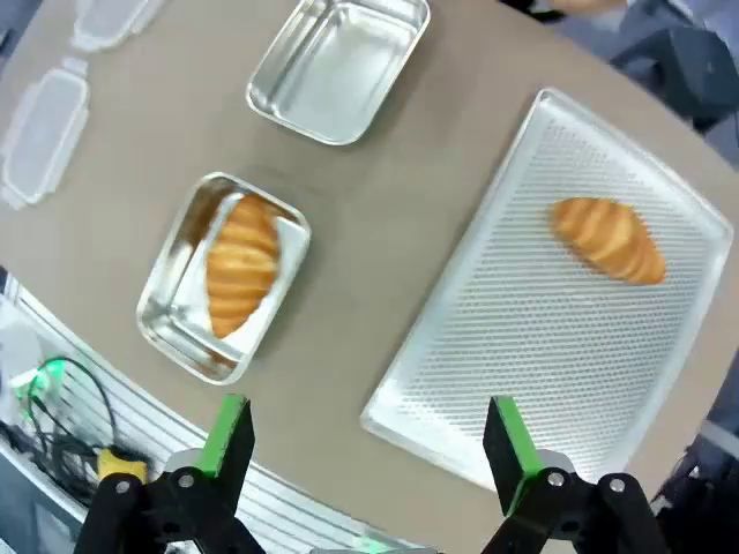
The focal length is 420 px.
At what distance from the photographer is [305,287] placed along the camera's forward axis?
1.390ft

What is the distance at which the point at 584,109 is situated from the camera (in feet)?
1.25

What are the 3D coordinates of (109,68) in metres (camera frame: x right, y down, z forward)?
(-0.349, -0.289, 0.426)

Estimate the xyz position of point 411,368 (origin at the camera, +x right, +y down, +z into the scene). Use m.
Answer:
(0.042, 0.085, 0.418)

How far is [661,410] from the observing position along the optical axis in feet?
1.32

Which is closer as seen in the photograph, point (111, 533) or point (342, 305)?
point (111, 533)

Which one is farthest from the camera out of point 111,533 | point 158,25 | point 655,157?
point 158,25

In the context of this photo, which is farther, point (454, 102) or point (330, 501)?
point (330, 501)

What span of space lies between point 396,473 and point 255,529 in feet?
1.11

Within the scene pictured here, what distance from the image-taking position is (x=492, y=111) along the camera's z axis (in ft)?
1.31

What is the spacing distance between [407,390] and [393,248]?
146 millimetres

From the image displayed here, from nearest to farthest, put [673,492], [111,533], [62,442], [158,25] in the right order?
1. [111,533]
2. [158,25]
3. [62,442]
4. [673,492]

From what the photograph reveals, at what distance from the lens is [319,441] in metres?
0.43

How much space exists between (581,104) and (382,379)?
369 mm

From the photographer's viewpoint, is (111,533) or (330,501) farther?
(330,501)

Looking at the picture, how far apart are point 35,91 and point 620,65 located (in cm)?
154.9

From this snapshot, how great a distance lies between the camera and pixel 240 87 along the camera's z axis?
16.36 inches

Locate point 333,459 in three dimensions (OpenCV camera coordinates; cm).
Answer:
(-4.1, 19.2, 43.2)

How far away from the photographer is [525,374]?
1.349 ft

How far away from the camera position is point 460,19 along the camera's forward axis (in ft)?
1.29

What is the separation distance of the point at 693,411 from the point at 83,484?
1016 mm

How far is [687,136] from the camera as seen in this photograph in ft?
1.25

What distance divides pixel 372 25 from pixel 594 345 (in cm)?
42.3
